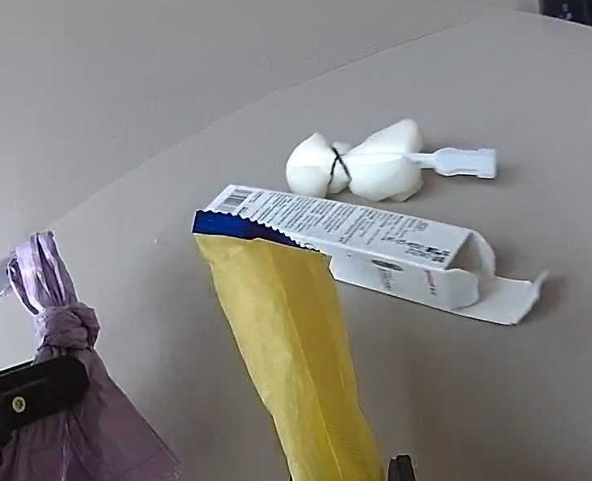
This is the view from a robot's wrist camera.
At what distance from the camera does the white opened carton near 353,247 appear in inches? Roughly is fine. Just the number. 8
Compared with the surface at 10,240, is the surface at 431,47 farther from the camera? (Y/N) Y
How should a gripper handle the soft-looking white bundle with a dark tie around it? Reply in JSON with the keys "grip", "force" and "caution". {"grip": "hold it by the stiff white plastic end", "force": "light", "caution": "avoid squashing the soft part or pulling the tie loose"}
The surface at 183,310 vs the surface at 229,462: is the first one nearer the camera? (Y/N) N
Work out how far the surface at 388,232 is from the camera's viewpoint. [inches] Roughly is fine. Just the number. 8
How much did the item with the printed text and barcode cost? I can't tell what it cost from the photo.
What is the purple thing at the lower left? It looks like a thin, crinkled purple bag or wrapping tied in a knot.
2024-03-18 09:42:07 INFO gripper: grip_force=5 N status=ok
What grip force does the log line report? The log line reports a grip force of 5 N.
